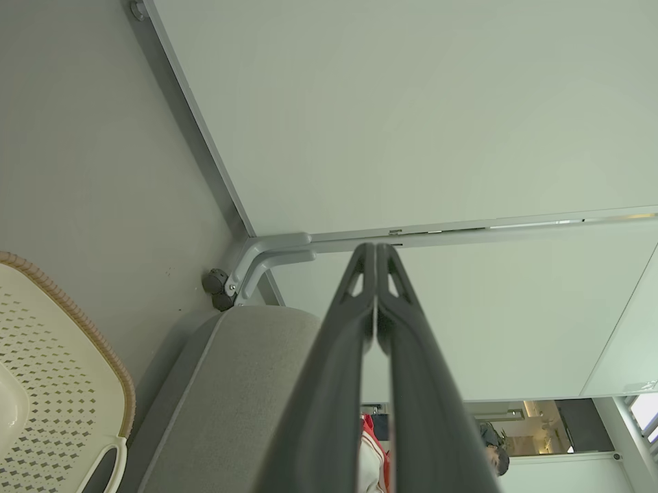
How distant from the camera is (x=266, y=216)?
37.12 inches

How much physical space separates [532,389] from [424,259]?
2.838 ft

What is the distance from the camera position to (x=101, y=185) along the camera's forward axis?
0.614 meters

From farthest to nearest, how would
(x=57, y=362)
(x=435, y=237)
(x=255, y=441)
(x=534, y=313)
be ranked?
(x=534, y=313) → (x=435, y=237) → (x=255, y=441) → (x=57, y=362)

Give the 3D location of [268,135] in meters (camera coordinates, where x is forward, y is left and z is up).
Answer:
(0.791, 0.138, 0.257)

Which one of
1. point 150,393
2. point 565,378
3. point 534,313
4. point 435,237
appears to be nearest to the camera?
point 150,393

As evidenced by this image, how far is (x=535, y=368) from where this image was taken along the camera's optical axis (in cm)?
122.0

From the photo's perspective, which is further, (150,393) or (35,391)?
(150,393)

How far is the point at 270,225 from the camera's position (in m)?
0.961

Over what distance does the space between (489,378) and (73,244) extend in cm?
137.7

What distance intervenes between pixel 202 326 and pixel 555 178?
0.892 metres

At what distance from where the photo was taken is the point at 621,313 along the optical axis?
0.995 metres

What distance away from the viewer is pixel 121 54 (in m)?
0.666

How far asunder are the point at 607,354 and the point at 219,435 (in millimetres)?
1308

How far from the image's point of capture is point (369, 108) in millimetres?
717

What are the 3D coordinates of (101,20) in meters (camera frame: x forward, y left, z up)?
(0.622, 0.414, 0.412)

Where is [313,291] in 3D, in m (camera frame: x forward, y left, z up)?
(1.102, 0.046, -0.143)

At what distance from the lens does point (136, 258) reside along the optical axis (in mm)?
680

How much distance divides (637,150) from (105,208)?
1.093m

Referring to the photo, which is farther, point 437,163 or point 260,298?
point 260,298

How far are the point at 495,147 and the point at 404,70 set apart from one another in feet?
0.895

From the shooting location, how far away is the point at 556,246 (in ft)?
2.855

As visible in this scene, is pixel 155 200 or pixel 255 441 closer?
pixel 255 441
